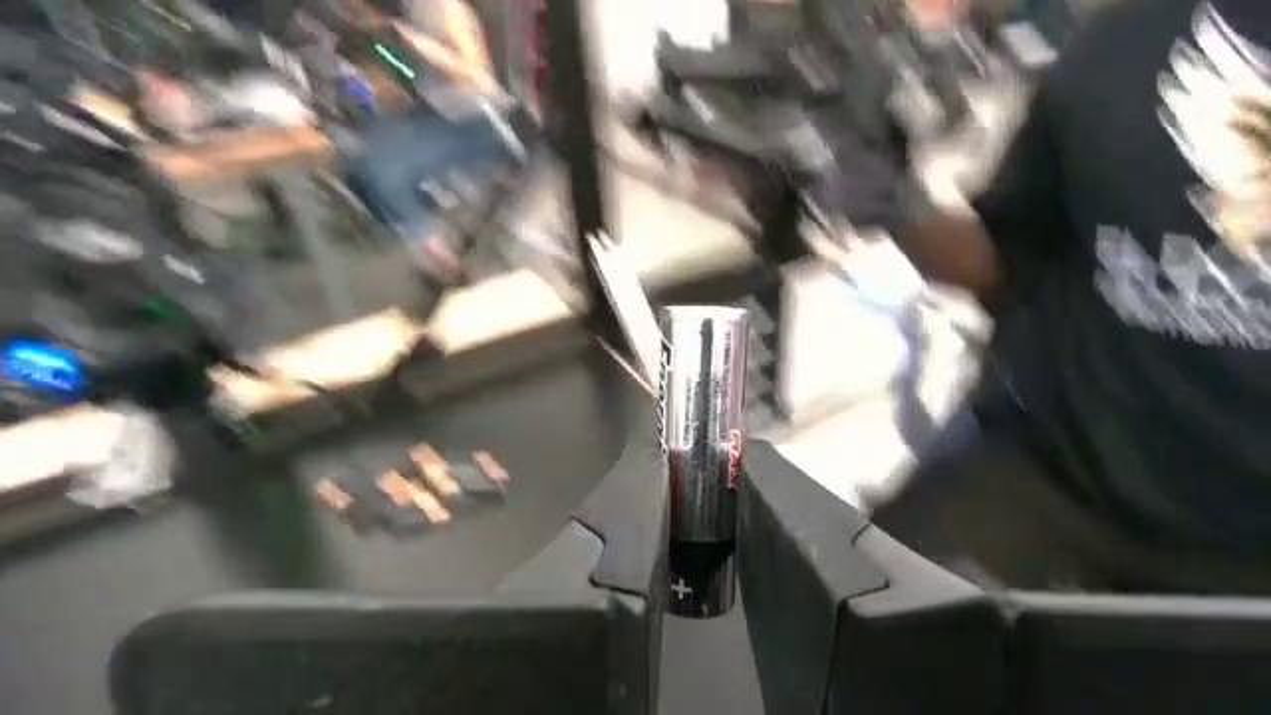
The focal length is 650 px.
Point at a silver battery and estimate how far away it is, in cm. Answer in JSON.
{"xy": [704, 328], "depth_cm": 10.2}
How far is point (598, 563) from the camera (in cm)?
6.5
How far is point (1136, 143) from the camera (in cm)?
39.7
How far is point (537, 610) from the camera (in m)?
0.037
